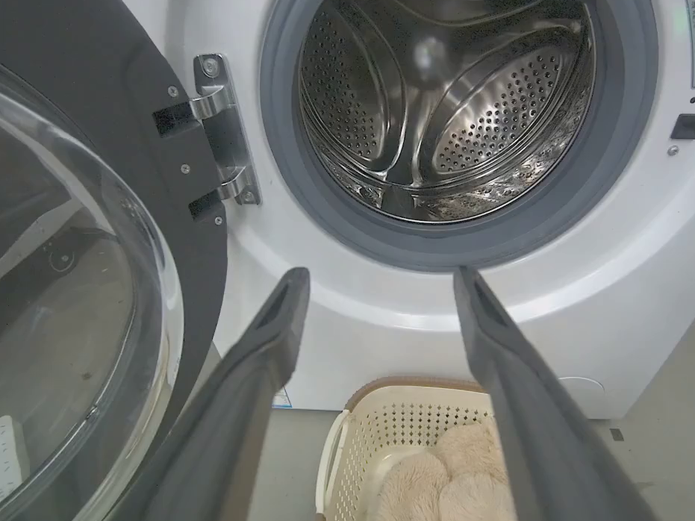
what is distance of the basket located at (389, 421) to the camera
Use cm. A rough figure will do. The camera is 53 cm from the basket located at (389, 421).
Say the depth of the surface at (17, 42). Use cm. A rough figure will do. Maybe 20 cm.
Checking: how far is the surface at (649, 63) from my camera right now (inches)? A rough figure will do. Around 10 in.
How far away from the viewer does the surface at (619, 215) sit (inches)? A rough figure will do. Roughly 13 in from the viewpoint.
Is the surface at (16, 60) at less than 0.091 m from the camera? no
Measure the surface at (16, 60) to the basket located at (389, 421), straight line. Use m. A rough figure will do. About 0.53 m.
